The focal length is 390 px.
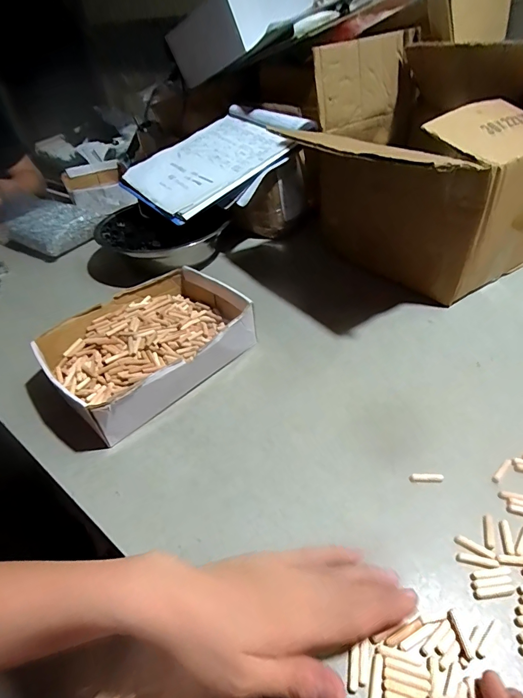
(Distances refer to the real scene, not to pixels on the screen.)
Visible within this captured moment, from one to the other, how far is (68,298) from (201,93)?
51.6 cm

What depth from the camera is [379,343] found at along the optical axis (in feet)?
1.73

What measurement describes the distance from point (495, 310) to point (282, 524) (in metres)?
0.44

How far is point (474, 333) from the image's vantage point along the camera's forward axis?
53.1cm

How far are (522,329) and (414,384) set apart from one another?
0.19 m

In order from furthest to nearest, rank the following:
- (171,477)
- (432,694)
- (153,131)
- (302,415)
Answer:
(153,131) → (302,415) → (171,477) → (432,694)

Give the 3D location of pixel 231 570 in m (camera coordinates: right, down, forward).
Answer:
(-0.023, 0.170, 0.296)

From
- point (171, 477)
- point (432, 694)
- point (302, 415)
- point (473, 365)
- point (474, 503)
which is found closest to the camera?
point (432, 694)

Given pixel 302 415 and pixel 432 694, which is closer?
pixel 432 694

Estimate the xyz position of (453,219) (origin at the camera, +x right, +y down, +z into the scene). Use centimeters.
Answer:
(26.2, -17.6, 52.4)

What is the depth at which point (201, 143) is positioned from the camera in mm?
741

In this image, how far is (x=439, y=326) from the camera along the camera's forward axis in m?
0.55

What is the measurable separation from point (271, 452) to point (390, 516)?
0.13m

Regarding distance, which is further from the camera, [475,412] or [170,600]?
[475,412]

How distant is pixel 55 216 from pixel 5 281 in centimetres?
17.3

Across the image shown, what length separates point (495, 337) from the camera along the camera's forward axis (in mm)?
519

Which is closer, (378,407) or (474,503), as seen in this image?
(474,503)

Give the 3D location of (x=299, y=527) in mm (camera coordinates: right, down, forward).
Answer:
(34, 159, 344)

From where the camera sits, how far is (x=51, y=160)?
1576 millimetres

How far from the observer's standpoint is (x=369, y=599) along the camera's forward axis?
276mm

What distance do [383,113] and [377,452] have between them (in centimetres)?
59.6

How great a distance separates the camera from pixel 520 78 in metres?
0.58

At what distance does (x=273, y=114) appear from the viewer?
28.43 inches
